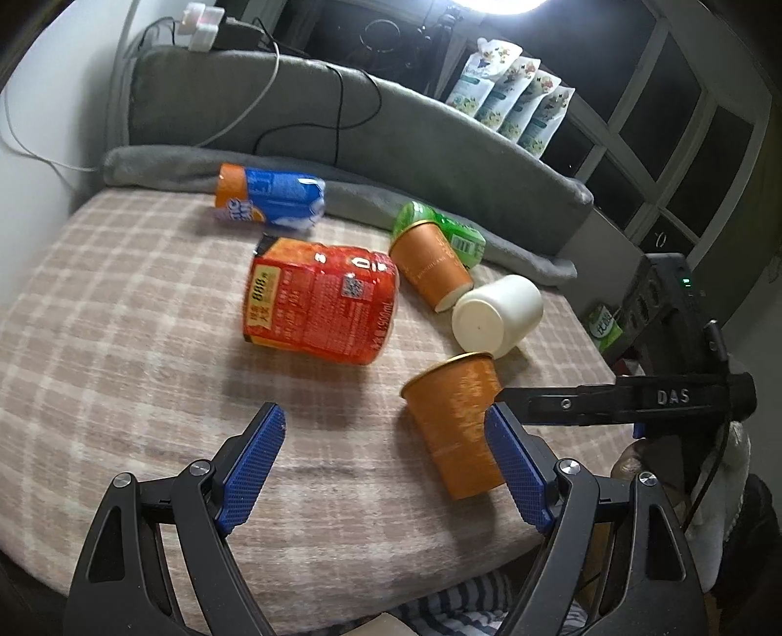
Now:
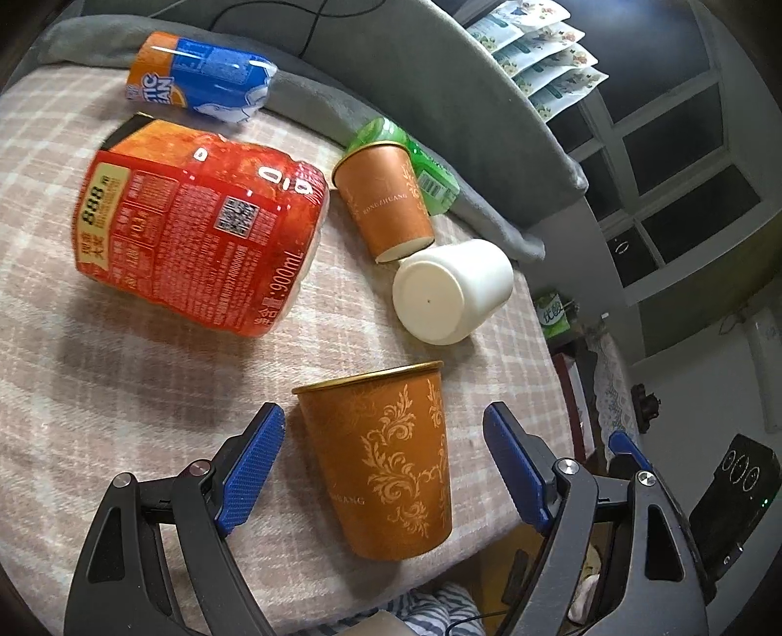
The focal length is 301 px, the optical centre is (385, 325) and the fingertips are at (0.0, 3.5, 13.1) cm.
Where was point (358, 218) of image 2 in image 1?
[415, 282]
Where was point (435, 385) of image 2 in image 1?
[489, 366]
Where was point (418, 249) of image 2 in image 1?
[463, 293]
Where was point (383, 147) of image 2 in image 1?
[419, 226]
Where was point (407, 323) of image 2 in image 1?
[467, 348]
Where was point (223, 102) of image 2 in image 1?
[293, 214]
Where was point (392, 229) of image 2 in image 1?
[441, 285]
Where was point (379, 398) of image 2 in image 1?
[455, 374]
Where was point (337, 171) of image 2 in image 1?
[391, 252]
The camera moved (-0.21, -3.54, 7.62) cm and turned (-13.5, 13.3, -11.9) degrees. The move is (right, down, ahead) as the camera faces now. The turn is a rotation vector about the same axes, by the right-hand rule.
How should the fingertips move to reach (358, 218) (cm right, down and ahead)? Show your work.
Same point in image 1: (415, 282)
Lens distortion: too large to triangulate
Depth by eye ≈ 22.3 cm
Right of the camera ≈ -2.1 cm
Down from the camera ≈ -8.3 cm
From the fingertips = (right, down, depth) - fingertips = (-2.1, -8.3, 22.3) - (0.0, 3.5, 13.1) = (-2.1, -11.8, 9.2) cm
Would closing now pinch that exact spot? no
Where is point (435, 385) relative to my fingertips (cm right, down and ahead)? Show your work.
Same point in image 1: (489, 366)
Lens distortion: small
Without the rotation = (489, 366) rotated by (13.5, -13.3, 11.9) degrees = (412, 307)
Parallax in y = 307 - 385 = -78 px
Pixels from centre = 307 - 325 = -18 px
Depth = (focal length × move down - pixels from centre × move ahead) / parallax = (301 × (-3.54) - (-18) × 7.62) / (-78) = (-1065.54 - (-137.16)) / (-78) = -928.38 / (-78) = 11.9 cm
Right of the camera = (x - centre x) × depth / focal length = (435 - 385) × 11.9 / 301 = 2.0 cm
Down from the camera = (y - centre y) × depth / focal length = (385 - 325) × 11.9 / 301 = 2.4 cm
From the fingertips = (right, down, depth) - fingertips = (2.0, 2.4, 11.9) - (0.0, 3.5, 13.1) = (2.0, -1.1, -1.2) cm
Would closing now pinch that exact spot? maybe
